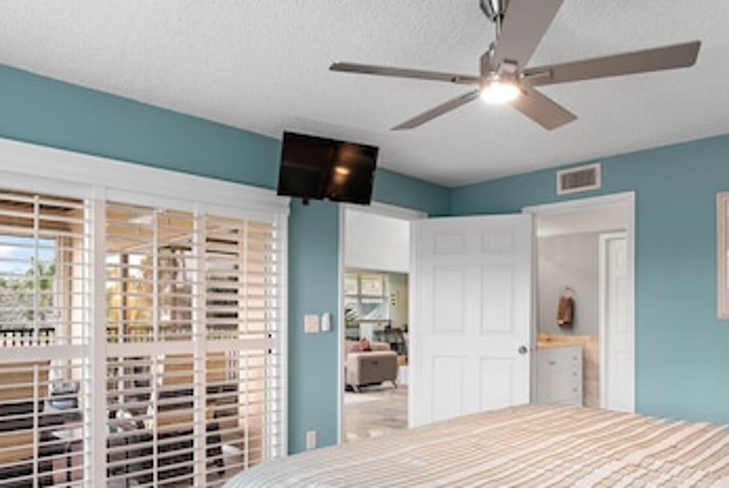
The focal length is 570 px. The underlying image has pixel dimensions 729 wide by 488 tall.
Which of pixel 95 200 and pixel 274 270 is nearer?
pixel 95 200

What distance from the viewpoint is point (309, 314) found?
394 cm

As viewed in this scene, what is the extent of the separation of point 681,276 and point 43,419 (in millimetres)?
3991

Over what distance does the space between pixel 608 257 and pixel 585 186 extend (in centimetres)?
252

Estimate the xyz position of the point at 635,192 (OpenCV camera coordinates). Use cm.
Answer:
(194, -34, 416)

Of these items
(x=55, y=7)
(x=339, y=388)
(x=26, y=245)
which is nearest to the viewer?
(x=55, y=7)

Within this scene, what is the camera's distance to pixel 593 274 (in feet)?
22.4

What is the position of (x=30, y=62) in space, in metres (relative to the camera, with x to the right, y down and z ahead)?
(-1.57, -0.83, 2.79)

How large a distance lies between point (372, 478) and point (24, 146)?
2.34 metres

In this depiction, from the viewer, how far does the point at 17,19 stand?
2.41m

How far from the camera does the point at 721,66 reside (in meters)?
2.82

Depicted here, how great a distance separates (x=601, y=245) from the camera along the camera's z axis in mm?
6633

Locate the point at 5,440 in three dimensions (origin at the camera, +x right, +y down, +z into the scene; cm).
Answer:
(-173, 95, 262)

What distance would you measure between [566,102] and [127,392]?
287 centimetres

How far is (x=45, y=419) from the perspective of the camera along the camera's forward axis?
2.73m

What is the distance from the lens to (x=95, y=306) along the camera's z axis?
2958mm

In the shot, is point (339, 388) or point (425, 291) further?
point (425, 291)

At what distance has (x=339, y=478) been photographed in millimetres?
1532

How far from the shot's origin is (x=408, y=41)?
257 cm

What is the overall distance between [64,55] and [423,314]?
123 inches

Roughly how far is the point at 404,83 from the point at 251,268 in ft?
4.94

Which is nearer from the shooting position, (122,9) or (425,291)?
(122,9)

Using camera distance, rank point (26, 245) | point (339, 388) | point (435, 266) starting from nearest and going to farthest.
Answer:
point (26, 245) < point (339, 388) < point (435, 266)
